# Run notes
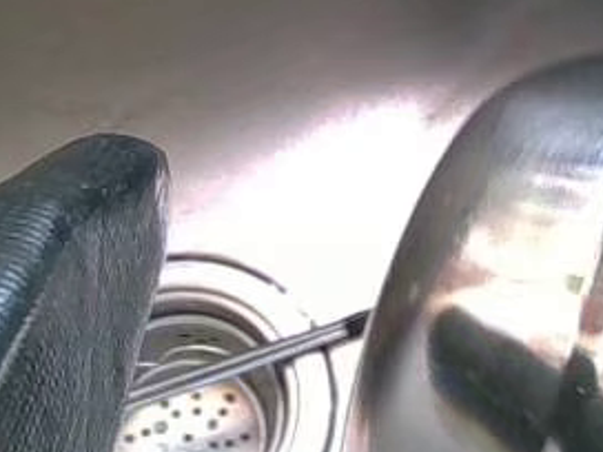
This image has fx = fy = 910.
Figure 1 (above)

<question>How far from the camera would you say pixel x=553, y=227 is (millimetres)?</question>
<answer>About 83mm</answer>
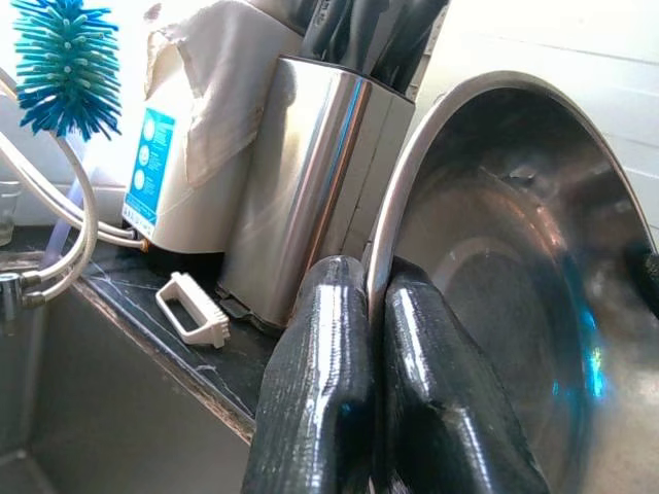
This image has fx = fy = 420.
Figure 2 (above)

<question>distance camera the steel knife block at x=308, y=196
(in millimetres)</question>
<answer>About 344mm</answer>
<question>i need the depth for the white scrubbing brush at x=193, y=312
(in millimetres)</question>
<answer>About 331mm</answer>
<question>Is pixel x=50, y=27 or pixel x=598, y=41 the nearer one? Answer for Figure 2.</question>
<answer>Pixel x=50, y=27</answer>
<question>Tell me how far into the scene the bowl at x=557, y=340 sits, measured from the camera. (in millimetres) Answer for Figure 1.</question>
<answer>About 75mm</answer>
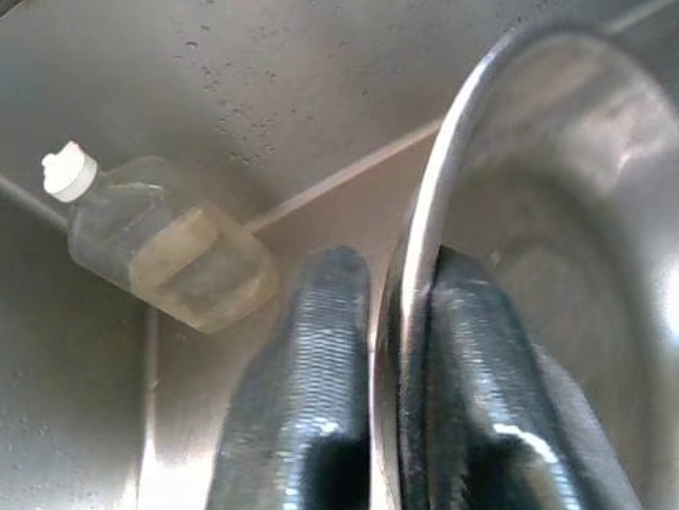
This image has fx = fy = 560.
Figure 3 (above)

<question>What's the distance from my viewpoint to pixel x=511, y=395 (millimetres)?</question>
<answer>About 61mm</answer>
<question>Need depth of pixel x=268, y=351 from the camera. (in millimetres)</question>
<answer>About 70mm</answer>
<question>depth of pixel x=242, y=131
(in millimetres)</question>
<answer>About 368mm</answer>
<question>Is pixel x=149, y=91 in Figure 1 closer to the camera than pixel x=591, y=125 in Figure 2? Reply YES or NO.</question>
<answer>NO</answer>
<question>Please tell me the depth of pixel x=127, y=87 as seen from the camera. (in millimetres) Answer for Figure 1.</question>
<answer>About 364mm</answer>
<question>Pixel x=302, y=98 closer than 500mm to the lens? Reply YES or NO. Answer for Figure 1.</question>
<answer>YES</answer>
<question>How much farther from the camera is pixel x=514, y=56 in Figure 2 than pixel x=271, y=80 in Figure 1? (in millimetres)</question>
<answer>153mm</answer>
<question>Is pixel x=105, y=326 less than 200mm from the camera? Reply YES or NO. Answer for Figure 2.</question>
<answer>NO</answer>
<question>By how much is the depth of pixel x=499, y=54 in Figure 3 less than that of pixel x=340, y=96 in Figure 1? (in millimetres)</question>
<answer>264mm</answer>
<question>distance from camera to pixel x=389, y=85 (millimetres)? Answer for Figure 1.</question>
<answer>About 371mm</answer>
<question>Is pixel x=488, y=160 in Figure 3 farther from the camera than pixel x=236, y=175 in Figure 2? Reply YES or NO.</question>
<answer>NO</answer>
